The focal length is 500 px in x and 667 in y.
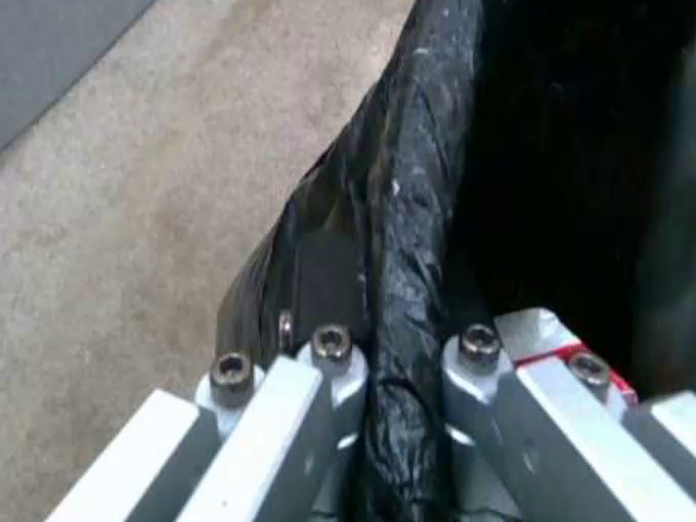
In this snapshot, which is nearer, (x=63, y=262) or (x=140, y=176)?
(x=63, y=262)

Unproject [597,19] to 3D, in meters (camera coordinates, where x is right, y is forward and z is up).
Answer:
(0.090, 0.181, 0.066)

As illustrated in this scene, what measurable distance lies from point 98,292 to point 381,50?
0.410m

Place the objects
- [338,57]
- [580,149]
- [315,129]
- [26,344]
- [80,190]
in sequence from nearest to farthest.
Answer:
[580,149] < [26,344] < [80,190] < [315,129] < [338,57]

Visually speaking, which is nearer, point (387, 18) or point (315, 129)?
point (315, 129)

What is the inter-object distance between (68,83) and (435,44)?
54.9 centimetres

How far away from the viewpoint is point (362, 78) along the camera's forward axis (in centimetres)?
62.5

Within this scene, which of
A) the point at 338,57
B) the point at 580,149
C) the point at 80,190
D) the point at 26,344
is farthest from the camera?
the point at 338,57

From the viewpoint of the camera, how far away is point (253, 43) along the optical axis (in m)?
0.620

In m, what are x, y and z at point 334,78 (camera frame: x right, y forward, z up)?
(-0.017, 0.616, 0.171)

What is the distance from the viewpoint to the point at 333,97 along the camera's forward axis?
602 millimetres

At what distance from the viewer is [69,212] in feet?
1.579

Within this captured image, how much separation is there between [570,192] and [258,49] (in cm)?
47.5

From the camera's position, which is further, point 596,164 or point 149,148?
point 149,148

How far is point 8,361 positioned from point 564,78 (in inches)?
17.61

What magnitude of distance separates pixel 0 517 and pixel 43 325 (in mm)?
119

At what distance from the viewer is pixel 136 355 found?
435 millimetres

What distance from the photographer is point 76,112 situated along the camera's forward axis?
0.533 m

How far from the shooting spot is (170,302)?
0.461 metres

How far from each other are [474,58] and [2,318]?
0.464m

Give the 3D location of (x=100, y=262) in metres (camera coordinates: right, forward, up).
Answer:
(-0.235, 0.466, -0.001)

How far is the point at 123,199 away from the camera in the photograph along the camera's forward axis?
1.630ft

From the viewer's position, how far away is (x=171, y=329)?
17.70 inches
